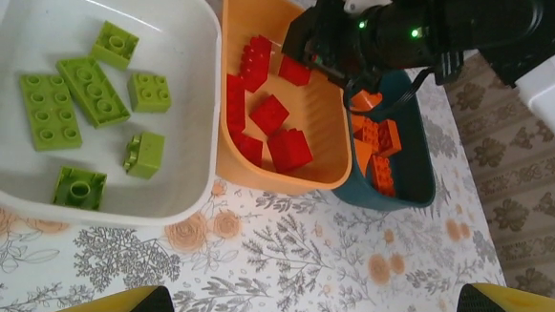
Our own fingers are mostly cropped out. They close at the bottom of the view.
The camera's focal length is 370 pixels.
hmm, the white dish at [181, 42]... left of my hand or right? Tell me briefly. Left, judging by the image.
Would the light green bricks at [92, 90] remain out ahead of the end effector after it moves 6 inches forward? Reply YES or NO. YES
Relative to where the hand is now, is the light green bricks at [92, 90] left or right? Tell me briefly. Left, judging by the image.
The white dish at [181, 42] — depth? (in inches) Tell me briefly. Maybe 15.5 inches.
